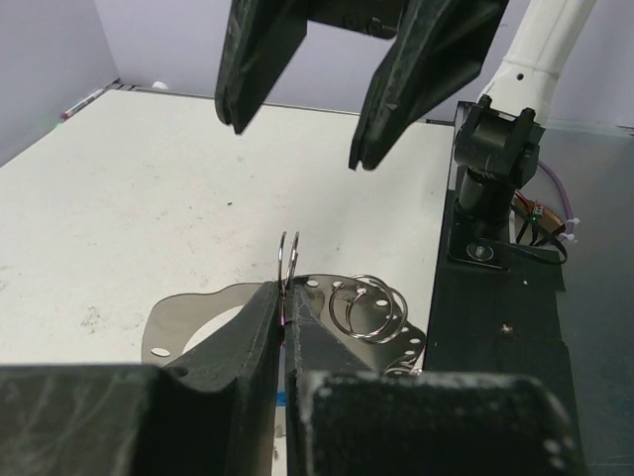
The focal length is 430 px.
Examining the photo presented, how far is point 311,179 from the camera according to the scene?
0.640 meters

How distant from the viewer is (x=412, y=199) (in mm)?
600

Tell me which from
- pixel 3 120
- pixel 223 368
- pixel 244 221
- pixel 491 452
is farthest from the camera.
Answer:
pixel 3 120

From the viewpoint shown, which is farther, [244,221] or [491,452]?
[244,221]

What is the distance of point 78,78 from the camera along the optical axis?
0.859m

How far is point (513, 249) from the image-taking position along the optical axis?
0.521 meters

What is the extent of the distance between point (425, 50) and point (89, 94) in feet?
3.159

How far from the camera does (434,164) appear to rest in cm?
66.1

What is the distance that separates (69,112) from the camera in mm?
839

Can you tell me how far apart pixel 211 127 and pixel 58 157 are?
261mm

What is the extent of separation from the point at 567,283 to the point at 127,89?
91.4cm

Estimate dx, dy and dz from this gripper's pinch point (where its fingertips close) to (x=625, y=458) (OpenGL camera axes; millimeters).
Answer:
(262, -160, -204)

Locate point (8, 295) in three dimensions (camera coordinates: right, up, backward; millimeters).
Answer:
(-364, -67, -484)

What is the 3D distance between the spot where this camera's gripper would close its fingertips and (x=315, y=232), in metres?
0.408

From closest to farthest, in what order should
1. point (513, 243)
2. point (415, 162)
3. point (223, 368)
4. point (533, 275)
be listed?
point (223, 368) < point (533, 275) < point (513, 243) < point (415, 162)

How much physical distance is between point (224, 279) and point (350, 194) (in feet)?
0.722

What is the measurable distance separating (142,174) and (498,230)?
522 mm

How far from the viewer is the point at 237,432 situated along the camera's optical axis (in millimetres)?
60

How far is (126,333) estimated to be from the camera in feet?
1.458

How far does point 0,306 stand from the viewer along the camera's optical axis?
47.1cm

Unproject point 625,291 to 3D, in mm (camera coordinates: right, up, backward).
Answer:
(339, -58, -480)

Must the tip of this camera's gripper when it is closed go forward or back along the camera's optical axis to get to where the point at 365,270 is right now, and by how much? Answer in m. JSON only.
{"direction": "forward", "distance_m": 0.357}

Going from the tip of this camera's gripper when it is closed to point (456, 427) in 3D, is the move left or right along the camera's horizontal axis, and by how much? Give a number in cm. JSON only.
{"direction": "right", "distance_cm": 2.2}

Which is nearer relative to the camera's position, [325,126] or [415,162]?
[415,162]

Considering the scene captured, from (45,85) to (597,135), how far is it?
982 millimetres

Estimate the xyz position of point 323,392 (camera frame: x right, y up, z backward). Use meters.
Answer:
(0.000, -0.012, -0.032)

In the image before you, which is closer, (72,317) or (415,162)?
(72,317)
